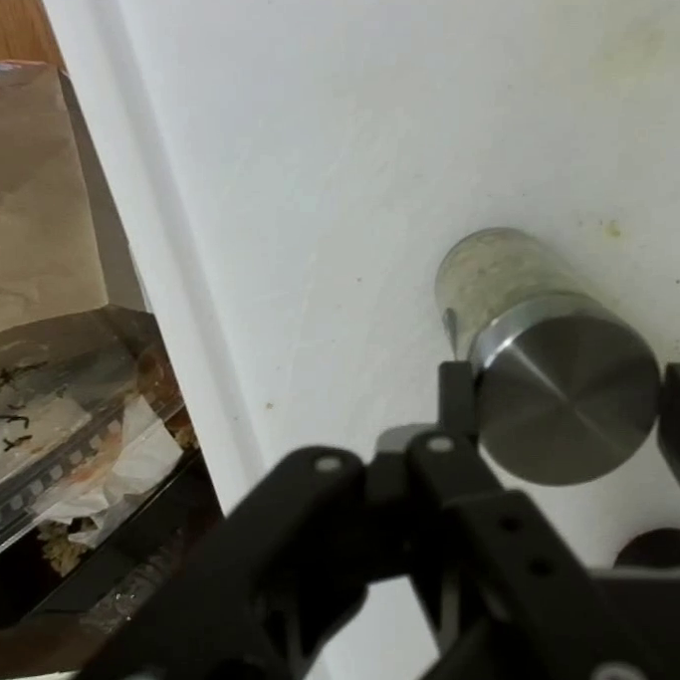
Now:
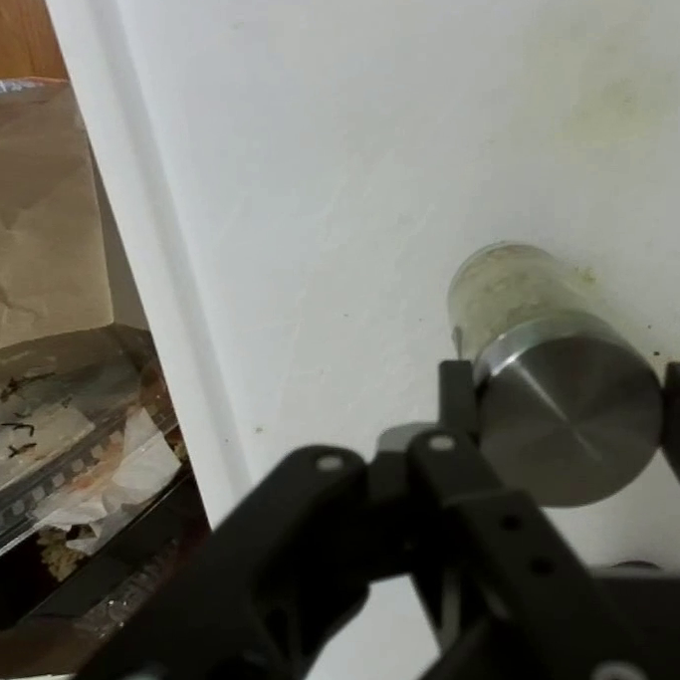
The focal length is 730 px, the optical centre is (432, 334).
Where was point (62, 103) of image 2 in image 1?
[42, 84]
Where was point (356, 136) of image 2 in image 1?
[364, 86]
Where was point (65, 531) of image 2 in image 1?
[66, 524]
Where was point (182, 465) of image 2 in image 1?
[184, 452]
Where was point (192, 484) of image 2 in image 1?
[198, 468]
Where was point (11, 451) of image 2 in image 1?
[6, 444]
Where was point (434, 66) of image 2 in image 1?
[445, 6]
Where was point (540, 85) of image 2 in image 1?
[558, 23]
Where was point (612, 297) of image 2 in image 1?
[639, 251]
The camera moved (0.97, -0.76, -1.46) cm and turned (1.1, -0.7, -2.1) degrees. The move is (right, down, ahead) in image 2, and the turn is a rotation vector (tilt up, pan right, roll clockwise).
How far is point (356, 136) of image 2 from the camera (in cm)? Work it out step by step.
In image 1: (364, 86)
Lens distortion: small
Without the rotation = (364, 86) rotated by (-1.1, 0.7, 2.1) degrees = (382, 100)
Disparity in y = 100 - 136 = -36 px
Pixels from centre = 100 - 334 = -234 px
Depth = (focal length * move down - pixels from centre * move ahead) / disparity = (730 * (-0.76) - (-234) * (-1.46)) / (-36) = (-554.8 - 341.64) / (-36) = -896.44 / (-36) = 24.9 cm
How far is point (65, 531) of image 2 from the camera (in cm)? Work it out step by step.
In image 1: (66, 524)
Lens distortion: small
Without the rotation = (66, 524) rotated by (-1.1, 0.7, 2.1) degrees = (68, 524)
Disparity in y = 524 - 531 = -7 px, too small to triangulate
Estimated depth ≈ 48.4 cm
